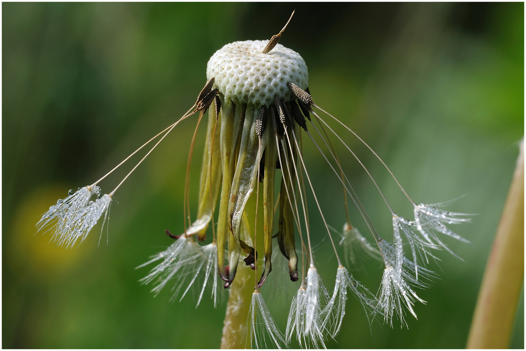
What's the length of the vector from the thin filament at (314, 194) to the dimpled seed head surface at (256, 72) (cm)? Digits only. 1.1
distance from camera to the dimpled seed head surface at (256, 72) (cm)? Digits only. 4.3
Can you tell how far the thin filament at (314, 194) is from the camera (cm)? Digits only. 4.2
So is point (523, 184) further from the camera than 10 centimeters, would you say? No.
